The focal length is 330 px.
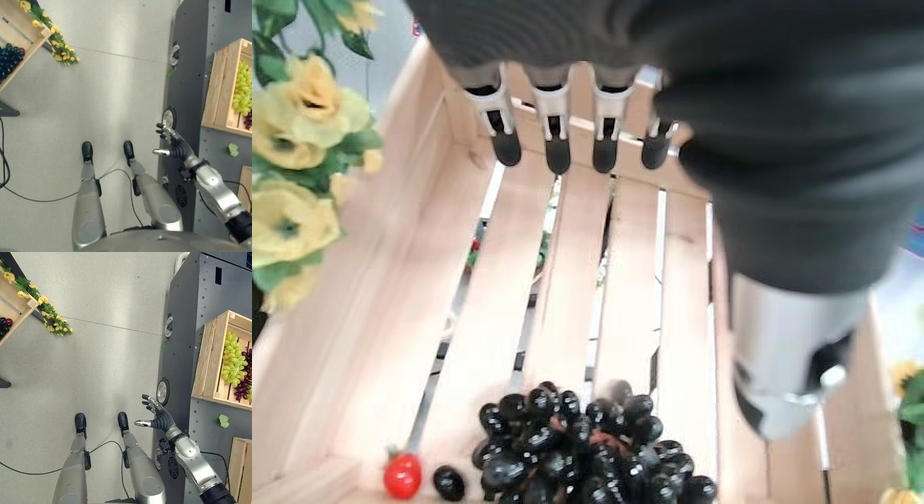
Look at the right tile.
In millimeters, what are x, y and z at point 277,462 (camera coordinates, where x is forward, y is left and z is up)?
(190, 187, -112)

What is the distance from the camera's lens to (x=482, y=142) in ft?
1.125

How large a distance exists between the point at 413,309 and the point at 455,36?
0.257m

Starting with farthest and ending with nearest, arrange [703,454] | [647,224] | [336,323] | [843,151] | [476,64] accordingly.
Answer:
[647,224] > [703,454] > [336,323] > [476,64] > [843,151]

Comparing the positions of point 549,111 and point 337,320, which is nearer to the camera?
point 549,111

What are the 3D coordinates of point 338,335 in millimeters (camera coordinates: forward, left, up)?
(227, 177, -45)

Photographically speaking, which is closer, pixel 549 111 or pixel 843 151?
pixel 843 151

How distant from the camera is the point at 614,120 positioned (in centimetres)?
16.2

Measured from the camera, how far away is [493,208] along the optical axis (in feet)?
1.104

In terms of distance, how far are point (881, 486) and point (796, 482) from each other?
0.222 ft

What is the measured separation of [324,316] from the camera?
20.7cm

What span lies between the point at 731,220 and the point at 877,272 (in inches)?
1.60

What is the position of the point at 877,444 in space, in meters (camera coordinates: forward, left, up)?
(0.260, -0.224, -0.138)

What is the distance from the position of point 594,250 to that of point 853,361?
257 mm

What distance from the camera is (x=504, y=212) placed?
33.8 cm

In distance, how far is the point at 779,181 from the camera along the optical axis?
0.227 ft

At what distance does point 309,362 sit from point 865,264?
0.278 m

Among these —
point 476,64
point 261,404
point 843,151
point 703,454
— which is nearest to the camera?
point 843,151

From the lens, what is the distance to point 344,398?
0.248 meters

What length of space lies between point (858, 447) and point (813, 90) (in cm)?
33.3

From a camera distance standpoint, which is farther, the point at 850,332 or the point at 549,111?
the point at 549,111

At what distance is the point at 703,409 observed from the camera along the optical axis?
32.1 cm

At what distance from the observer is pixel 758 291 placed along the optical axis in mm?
96
